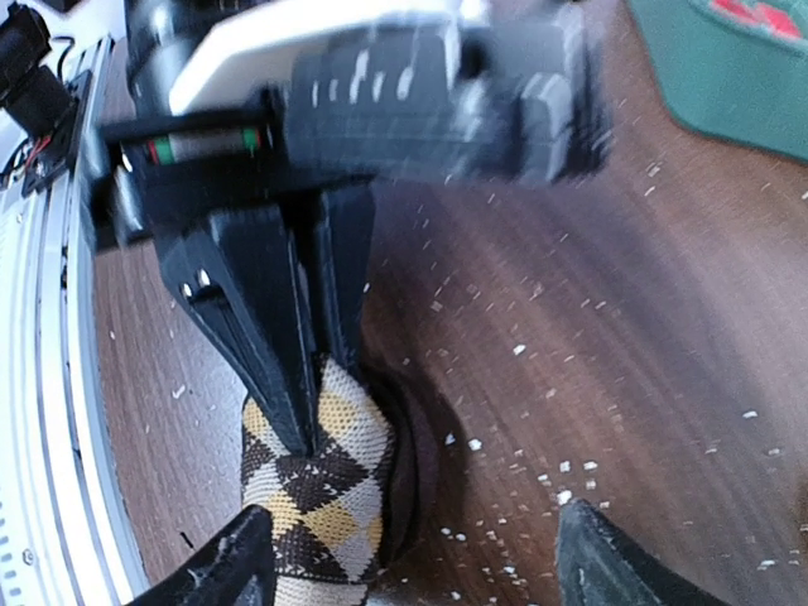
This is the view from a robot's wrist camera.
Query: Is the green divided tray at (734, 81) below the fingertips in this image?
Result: No.
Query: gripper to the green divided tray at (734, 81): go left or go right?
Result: Right.
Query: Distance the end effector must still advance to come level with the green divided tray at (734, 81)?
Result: 12.5 cm.
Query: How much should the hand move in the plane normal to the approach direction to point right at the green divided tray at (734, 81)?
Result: Right 16.5 cm / up 12.8 cm.
